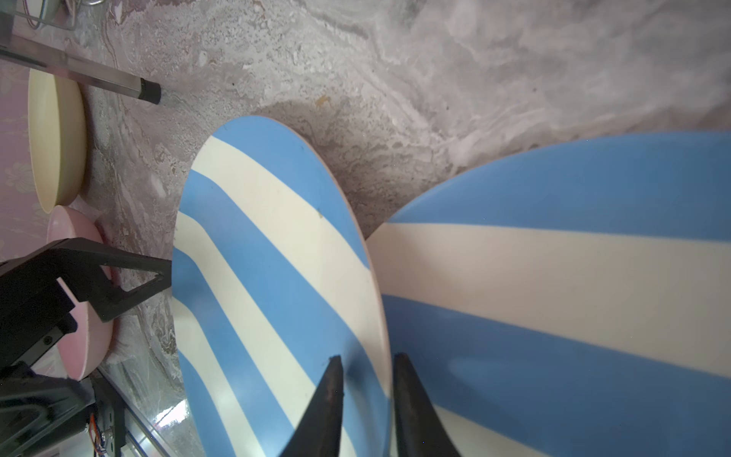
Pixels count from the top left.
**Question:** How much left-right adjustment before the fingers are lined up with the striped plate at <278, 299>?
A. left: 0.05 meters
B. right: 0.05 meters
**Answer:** A

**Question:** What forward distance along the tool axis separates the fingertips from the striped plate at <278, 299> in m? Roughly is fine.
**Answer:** 0.04 meters.

